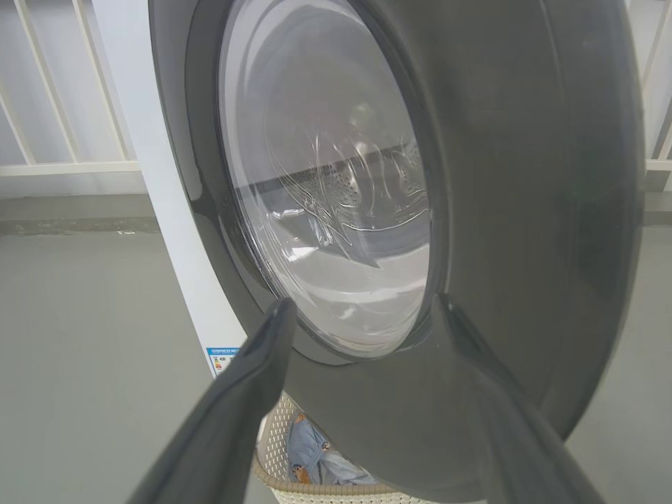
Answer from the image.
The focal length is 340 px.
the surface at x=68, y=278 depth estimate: 1.054 meters
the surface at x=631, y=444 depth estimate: 0.521 meters
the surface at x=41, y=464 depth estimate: 0.582 meters
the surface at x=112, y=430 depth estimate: 0.627 meters
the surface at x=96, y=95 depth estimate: 1.163 meters
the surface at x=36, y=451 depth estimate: 0.601 meters
